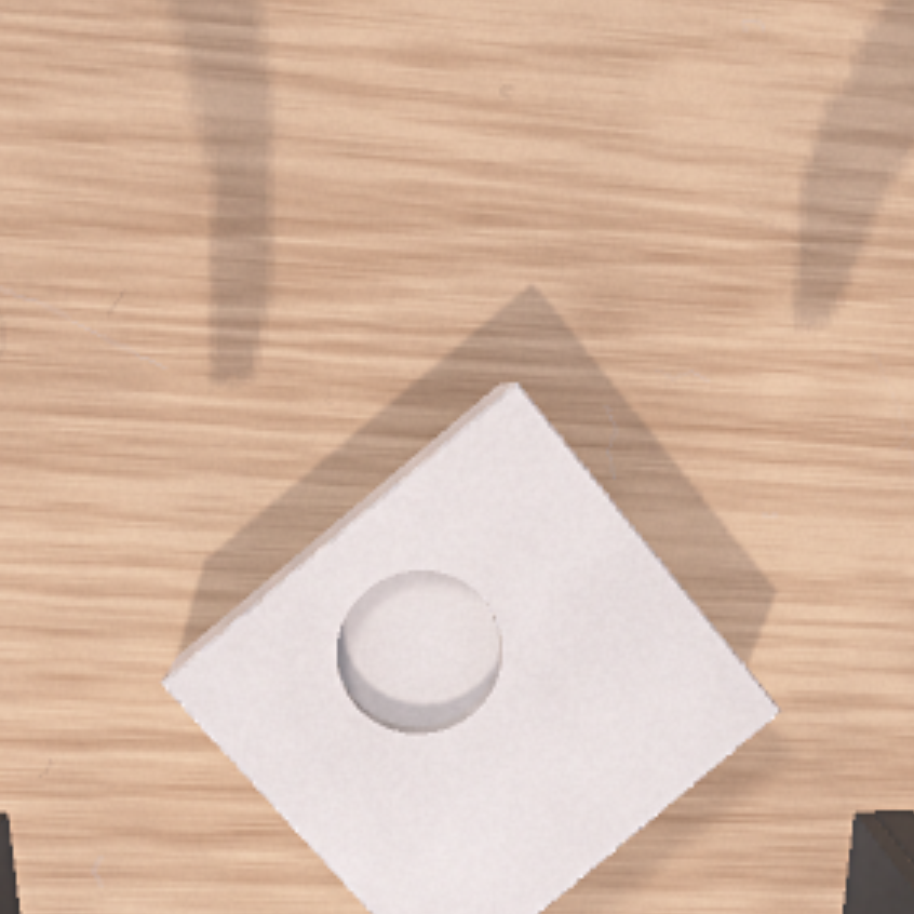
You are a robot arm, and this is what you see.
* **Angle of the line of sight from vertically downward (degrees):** 8
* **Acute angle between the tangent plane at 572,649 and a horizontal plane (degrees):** 0
